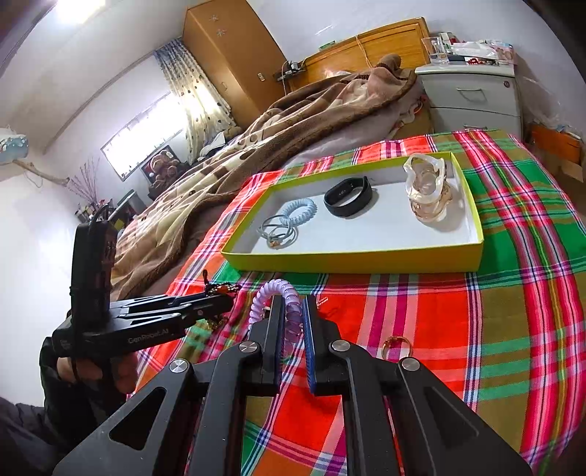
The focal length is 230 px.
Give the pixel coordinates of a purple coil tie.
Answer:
(274, 290)

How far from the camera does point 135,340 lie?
11.8 cm

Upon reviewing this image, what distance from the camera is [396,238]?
0.20 meters

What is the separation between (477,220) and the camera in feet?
0.42

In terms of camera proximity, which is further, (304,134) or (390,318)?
(304,134)

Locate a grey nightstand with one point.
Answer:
(473, 99)

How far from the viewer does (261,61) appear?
1552 millimetres

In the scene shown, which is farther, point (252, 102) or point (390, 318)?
point (252, 102)

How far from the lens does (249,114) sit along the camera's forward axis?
1.94 m

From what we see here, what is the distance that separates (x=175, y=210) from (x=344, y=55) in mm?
1428

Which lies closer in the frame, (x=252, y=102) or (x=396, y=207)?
(x=396, y=207)

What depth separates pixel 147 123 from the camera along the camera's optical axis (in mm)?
1933

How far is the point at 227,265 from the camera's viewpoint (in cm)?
31.0

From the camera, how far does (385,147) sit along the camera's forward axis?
0.33 meters

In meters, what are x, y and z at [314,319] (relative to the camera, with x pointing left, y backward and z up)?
(-0.010, -0.091, -0.031)

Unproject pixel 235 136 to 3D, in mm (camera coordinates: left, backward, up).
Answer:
(609, -2219, 1197)

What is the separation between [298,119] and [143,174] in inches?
81.68

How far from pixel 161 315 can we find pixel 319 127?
0.64m

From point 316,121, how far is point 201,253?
526mm
